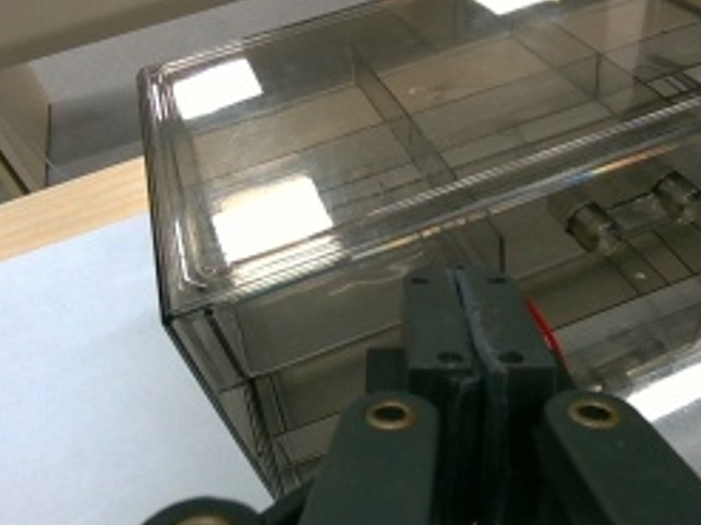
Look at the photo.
measured depth of the surface at column 378, row 154: 20 centimetres.
the surface at column 268, row 313 camera range: 15 centimetres.
foreground pick, the surface at column 370, row 21 vs the surface at column 583, row 506: The surface at column 583, row 506.
the surface at column 631, row 24 camera depth: 24 centimetres.
